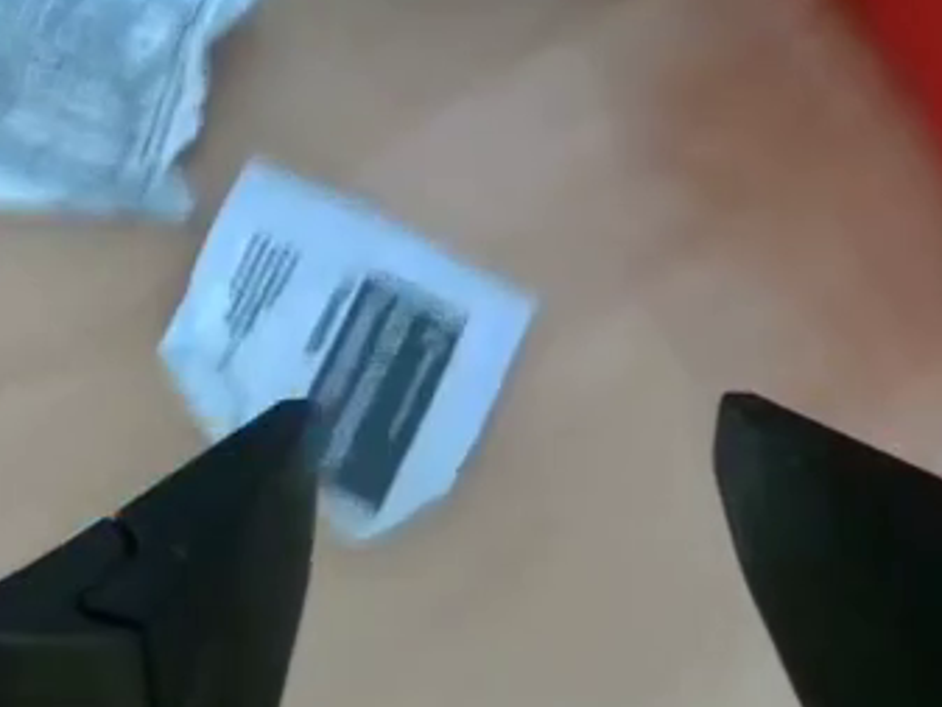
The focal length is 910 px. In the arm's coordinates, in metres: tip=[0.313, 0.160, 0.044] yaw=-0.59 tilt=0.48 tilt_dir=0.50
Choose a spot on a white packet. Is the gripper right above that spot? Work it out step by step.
White packet: pixel (350, 342)
Going straight down, the gripper lands at: (424, 401)
Gap right in the image ≈ -0.013 m
Gap up in the image ≈ 0.010 m
Image right, in the arm's axes = (cos(yaw), sin(yaw)) = (cos(-0.59), sin(-0.59)) = (0.831, -0.556)
Image up, in the arm's axes = (-sin(yaw), cos(yaw)) = (0.556, 0.831)
Move = gap right · image right + gap up · image up = -0.013 · (0.831, -0.556) + 0.010 · (0.556, 0.831) = (-0.005, 0.016) m
Goal = tip + move = (0.313, 0.160) + (-0.005, 0.016) = (0.308, 0.176) m
Distance to move = √((-0.005)² + 0.016²) = 0.017 m
Lined up (within 0.02 m)? 0.017 < 0.02, so yes
